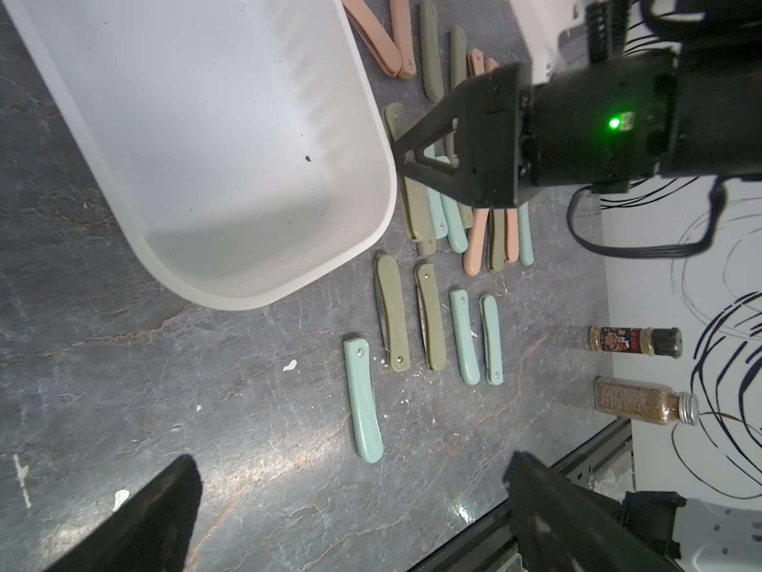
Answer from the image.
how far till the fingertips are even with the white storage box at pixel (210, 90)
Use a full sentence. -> The fingertips would draw even with the white storage box at pixel (210, 90) after a forward move of 18.8 centimetres.
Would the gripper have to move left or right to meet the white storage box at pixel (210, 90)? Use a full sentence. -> Horizontally, the white storage box at pixel (210, 90) is offset from the gripper to the left.
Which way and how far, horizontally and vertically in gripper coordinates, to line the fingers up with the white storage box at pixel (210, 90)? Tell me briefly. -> You'd move 9.4 centimetres to the left and 9.6 centimetres up.
